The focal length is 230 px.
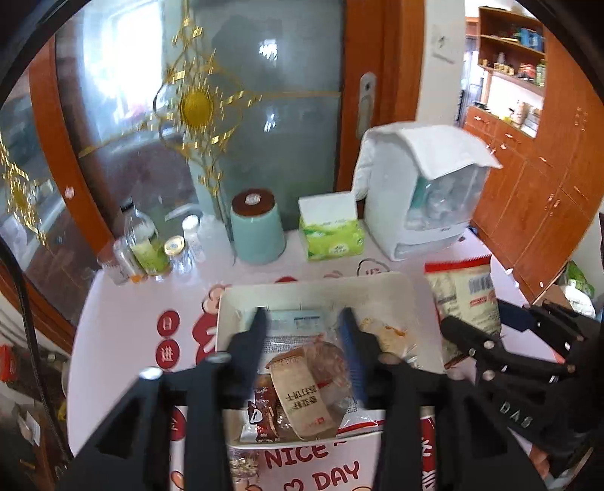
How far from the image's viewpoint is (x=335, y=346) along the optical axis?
326mm

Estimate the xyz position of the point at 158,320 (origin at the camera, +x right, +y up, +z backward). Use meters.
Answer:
(-0.290, -0.131, -0.398)

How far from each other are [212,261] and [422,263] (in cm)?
48.3

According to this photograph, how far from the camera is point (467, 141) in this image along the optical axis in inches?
13.00

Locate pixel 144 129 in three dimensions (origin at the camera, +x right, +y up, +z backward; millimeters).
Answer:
(-305, 248, -328)

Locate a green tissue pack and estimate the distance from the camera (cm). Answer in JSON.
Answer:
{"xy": [330, 234], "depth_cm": 47.6}

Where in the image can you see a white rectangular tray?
[419,306]

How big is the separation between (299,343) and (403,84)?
0.547 m

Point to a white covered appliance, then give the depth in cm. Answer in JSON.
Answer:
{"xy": [419, 196], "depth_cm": 40.1}

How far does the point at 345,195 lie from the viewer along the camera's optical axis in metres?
0.490

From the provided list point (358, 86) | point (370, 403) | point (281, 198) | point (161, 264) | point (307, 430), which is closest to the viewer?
point (370, 403)

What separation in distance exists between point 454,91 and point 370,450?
787 mm

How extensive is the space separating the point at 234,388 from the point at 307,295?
323 millimetres

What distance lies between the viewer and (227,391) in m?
0.064

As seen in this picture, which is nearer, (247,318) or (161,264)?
(247,318)

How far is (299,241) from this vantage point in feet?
1.814

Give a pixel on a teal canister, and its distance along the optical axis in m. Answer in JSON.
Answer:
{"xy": [256, 230], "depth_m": 0.437}

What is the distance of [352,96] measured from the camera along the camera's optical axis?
1.283 ft

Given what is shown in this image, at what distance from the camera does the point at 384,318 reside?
0.402m

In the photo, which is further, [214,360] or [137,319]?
[137,319]

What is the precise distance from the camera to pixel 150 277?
468mm
